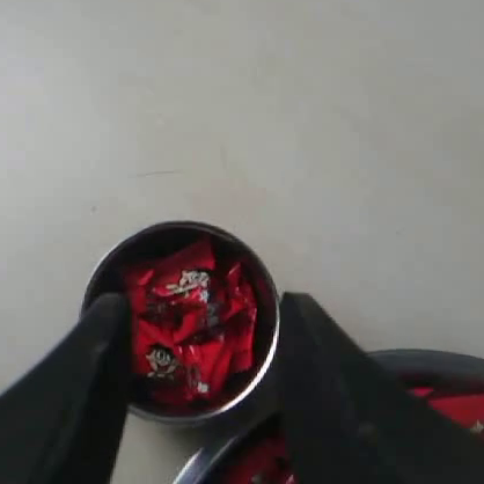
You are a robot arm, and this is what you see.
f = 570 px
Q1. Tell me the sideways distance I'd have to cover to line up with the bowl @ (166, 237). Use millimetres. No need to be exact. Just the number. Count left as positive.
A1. 14

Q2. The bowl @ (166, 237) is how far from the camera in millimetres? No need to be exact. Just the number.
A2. 201

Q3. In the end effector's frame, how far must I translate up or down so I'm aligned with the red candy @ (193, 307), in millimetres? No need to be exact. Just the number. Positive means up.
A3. -36

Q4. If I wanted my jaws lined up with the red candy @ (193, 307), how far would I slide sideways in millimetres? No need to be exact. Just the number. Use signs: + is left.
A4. 4

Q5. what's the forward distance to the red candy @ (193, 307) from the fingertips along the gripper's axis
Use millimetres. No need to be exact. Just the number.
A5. 65

